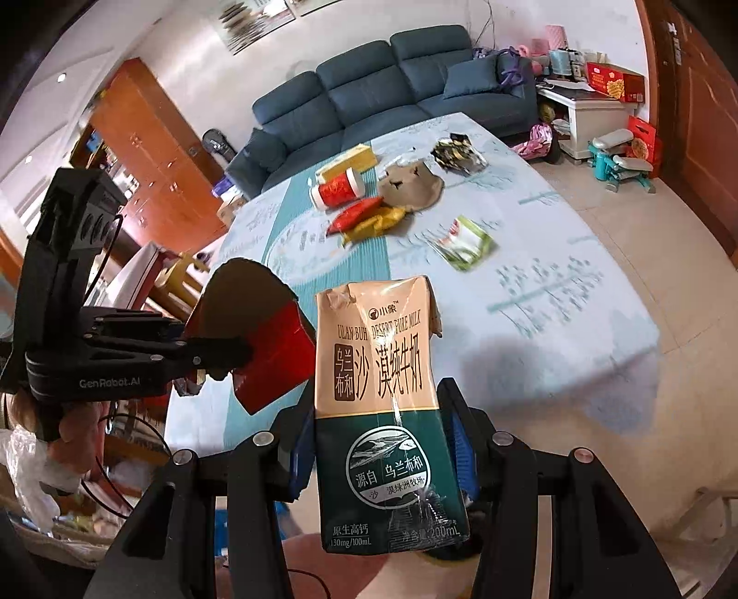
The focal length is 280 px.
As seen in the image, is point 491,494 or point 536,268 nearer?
point 491,494

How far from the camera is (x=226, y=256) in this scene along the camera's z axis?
1.791 feet

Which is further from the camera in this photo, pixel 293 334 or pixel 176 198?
pixel 176 198

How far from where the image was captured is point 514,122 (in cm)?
125.5

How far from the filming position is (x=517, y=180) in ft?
1.10

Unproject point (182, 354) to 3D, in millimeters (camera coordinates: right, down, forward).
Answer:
(-103, 19, 119)

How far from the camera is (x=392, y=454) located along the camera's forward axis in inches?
3.42

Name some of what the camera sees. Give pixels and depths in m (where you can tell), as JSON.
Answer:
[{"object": "big blue sofa", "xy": [397, 88], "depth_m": 1.532}, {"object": "round table", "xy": [577, 295], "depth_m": 0.220}, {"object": "milk carton", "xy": [385, 406], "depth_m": 0.096}, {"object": "floor", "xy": [669, 221]}]

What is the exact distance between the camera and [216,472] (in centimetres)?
6.3

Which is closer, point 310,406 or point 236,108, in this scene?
point 310,406

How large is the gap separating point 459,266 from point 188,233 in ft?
9.98

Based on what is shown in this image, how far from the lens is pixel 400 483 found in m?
0.08

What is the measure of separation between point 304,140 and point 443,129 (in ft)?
5.62

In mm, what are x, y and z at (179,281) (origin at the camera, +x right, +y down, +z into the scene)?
(-1253, -213, 1405)

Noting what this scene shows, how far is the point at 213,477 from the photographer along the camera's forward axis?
61 millimetres

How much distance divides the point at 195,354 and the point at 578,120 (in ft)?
6.06

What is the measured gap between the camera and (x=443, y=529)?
7.0 centimetres

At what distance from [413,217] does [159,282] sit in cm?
174.1
